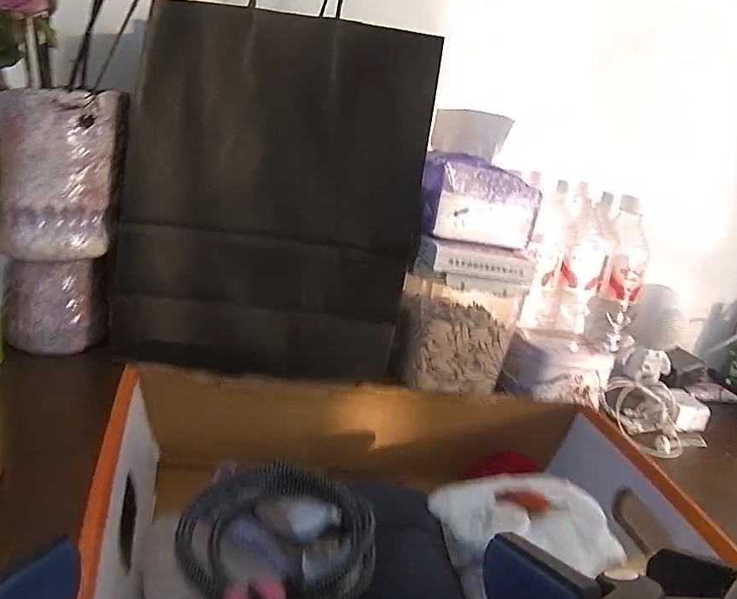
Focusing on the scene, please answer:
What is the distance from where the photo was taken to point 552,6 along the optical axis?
2.103 feet

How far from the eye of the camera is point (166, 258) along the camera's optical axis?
1.728 ft

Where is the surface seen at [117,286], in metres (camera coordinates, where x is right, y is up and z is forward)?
(-0.218, 0.015, 0.523)

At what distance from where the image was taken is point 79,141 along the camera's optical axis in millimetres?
475

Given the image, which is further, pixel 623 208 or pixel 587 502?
pixel 623 208

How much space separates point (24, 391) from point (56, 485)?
0.141 metres

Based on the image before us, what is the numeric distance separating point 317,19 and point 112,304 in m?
0.308

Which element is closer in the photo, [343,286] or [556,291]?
[343,286]

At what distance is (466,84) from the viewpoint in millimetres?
648

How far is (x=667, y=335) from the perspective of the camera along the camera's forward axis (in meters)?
0.722

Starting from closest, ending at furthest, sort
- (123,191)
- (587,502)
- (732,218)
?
(587,502)
(123,191)
(732,218)

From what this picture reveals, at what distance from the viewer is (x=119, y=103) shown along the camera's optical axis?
0.499 metres

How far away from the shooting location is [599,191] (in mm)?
690

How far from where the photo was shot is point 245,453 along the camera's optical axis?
0.398 metres

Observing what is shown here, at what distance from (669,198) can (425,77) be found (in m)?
0.406

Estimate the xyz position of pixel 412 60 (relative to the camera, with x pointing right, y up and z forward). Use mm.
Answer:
(41, 205, 516)

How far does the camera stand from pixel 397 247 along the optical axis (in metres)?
0.557

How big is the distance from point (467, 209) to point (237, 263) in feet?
0.669

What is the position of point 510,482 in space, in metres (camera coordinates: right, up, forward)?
(0.083, -0.102, 0.345)

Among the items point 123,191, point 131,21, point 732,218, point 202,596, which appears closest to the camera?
point 202,596

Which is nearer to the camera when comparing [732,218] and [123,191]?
[123,191]

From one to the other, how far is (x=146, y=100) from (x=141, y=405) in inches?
10.65

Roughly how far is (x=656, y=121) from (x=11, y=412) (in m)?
0.756
